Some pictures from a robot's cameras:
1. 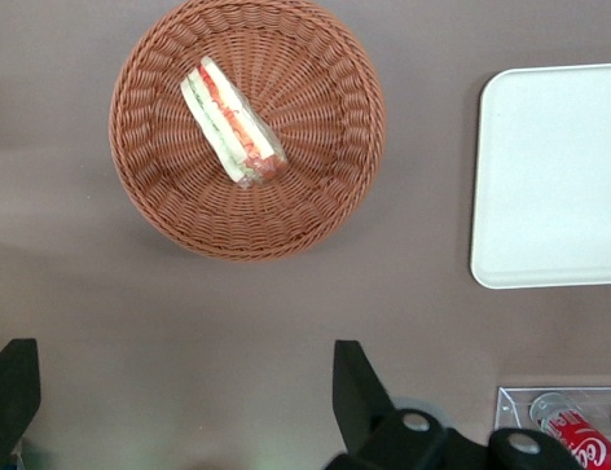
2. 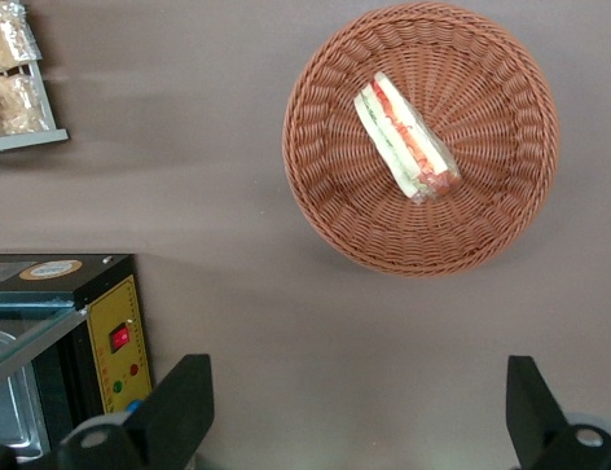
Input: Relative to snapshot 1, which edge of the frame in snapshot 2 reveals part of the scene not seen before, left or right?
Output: left
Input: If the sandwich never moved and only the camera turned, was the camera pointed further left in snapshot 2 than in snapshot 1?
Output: yes
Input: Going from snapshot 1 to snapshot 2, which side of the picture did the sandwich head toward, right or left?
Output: right
